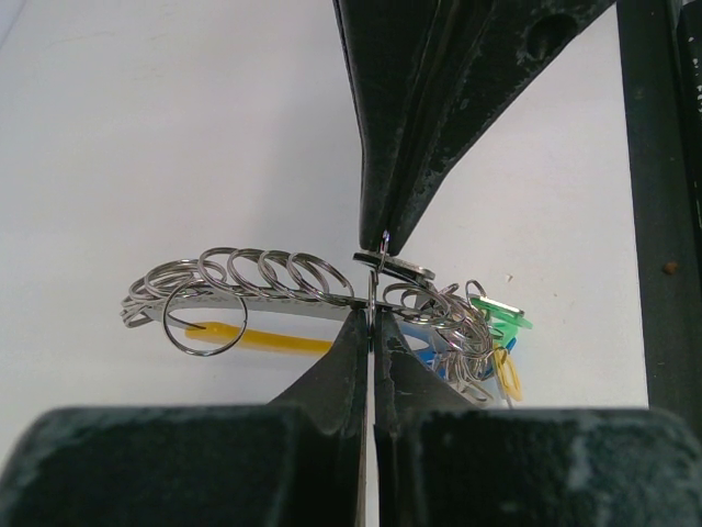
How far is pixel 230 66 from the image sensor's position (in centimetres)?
44.9

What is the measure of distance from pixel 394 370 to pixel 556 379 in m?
0.185

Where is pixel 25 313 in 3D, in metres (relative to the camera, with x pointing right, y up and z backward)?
(-0.269, -0.042, -0.405)

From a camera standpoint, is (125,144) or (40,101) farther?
(40,101)

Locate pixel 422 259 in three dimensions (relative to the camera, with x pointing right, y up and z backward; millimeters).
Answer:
(46, 2, -300)

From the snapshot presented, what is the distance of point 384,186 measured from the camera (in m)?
0.112

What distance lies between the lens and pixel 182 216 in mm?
389

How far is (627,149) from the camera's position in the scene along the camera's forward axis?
0.283m

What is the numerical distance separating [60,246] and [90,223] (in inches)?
1.28

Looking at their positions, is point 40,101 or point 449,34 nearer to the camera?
point 449,34

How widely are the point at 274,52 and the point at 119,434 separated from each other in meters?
0.455

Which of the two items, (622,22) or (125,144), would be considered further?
(125,144)

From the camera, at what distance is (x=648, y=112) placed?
0.300 m

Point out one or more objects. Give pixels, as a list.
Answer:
- keyring (323, 294)

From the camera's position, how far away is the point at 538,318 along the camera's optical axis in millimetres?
260

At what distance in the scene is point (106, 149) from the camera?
0.460 meters

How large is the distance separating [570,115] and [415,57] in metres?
0.265

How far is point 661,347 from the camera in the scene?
244mm
